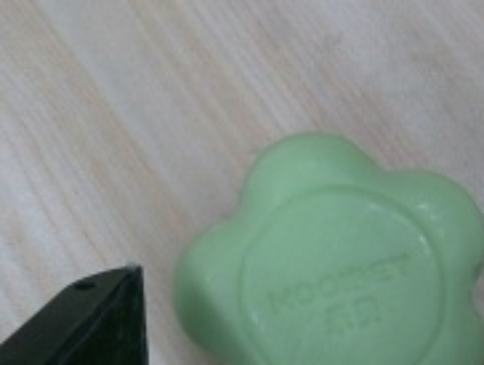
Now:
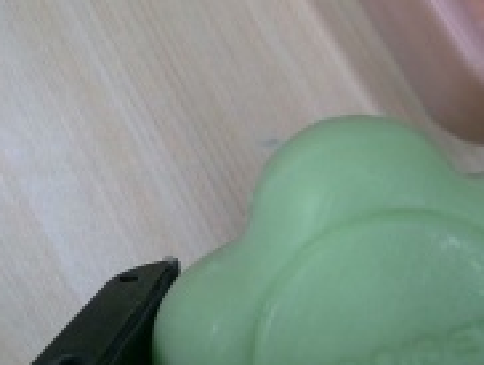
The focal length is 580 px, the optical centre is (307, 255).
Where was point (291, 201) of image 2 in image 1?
moved
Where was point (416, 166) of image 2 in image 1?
moved
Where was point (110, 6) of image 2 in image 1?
out of view
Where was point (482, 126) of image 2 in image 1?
out of view
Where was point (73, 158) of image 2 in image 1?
out of view
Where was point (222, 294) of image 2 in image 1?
moved
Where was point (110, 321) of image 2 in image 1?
on the gripper
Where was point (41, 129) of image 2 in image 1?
out of view
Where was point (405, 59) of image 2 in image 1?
out of view
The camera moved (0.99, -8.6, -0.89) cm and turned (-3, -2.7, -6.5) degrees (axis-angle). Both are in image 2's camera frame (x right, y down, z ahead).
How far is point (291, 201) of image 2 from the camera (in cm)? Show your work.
Match in image 1: it moved, so can't triangulate
Estimated depth ≈ 7.2 cm
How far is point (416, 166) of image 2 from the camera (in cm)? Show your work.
Match in image 1: it moved, so can't triangulate
Estimated depth ≈ 7.2 cm
